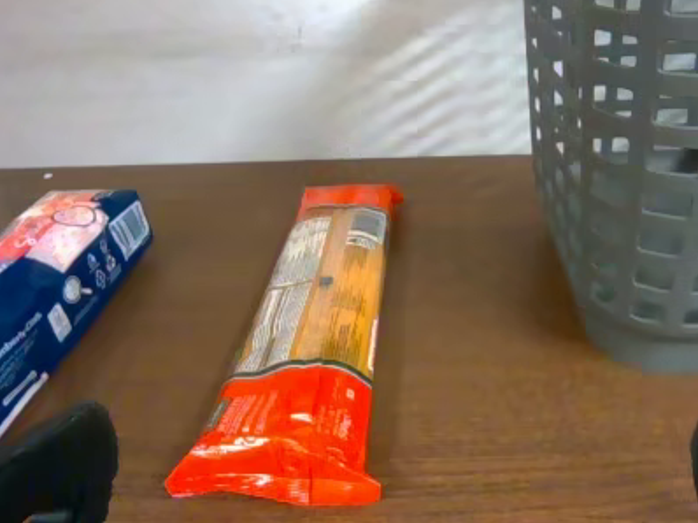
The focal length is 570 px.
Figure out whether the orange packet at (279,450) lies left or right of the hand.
Left.
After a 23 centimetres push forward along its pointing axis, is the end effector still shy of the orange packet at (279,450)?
Nope.
